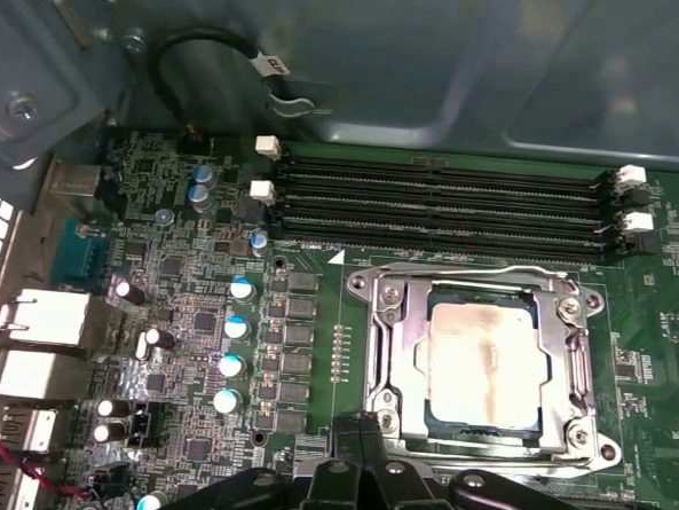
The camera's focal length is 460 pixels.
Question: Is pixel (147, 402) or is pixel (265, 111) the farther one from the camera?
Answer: Pixel (265, 111) lies farther out.

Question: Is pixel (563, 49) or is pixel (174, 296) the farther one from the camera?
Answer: Pixel (174, 296) lies farther out.

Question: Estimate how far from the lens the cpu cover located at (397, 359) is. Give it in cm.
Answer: 16.6 cm, roughly.

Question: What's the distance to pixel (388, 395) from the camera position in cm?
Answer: It's about 16.4 cm away.

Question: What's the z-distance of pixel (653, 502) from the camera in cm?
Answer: About 16.1 cm from the camera.

